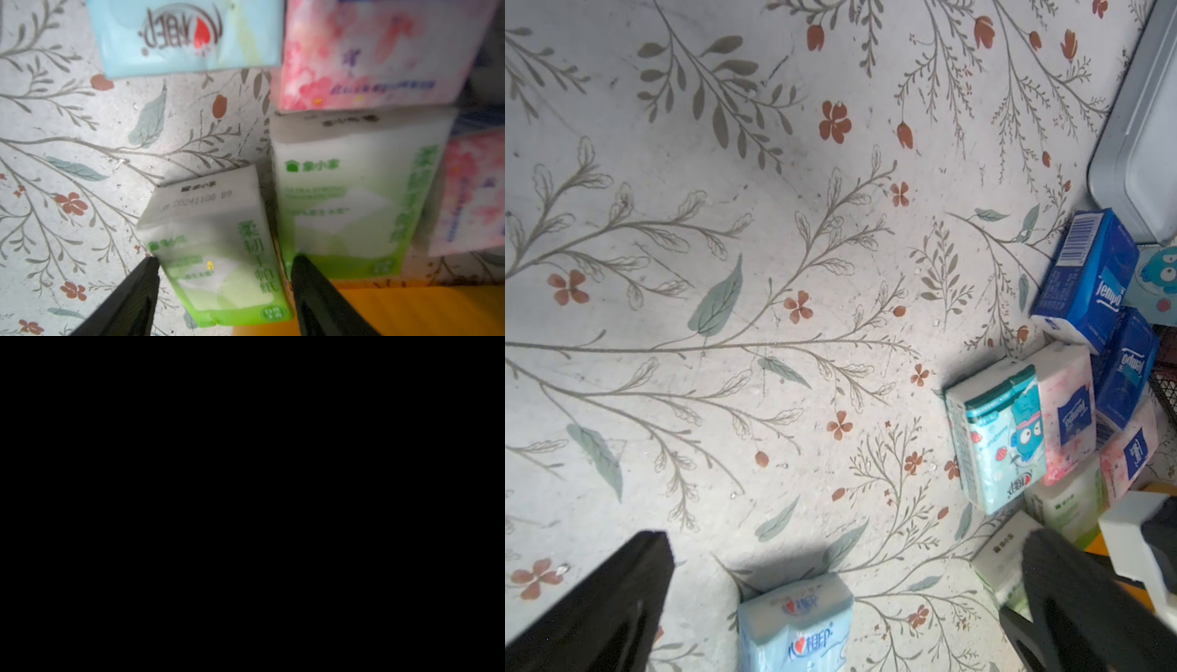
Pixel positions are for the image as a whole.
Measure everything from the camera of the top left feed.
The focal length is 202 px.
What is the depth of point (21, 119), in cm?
9.2
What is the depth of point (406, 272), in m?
0.135
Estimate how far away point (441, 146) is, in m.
0.063
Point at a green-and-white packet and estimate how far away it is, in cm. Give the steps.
Pixel: (216, 257)
Endpoints: (163, 270), (272, 241)
Apparent size = sqrt((272 - 163)^2 + (270 - 241)^2) = 113 px
Physical size: about 5.0 cm
Distance from the camera = focal length * physical size / apparent size = 202 * 5.0 / 113 = 8.9 cm
